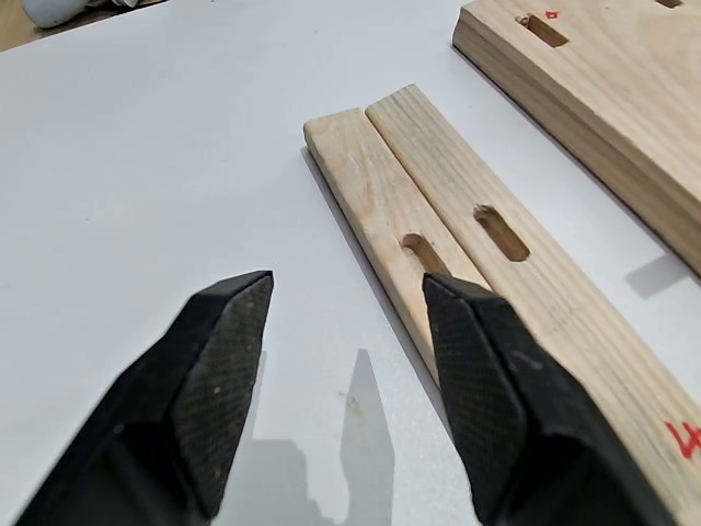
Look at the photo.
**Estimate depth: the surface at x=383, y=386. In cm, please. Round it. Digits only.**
14

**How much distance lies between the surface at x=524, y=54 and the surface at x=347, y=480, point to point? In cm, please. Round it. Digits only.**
23

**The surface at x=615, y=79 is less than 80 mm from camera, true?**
No

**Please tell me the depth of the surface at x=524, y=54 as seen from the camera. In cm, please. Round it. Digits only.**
19

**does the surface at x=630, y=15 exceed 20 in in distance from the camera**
No

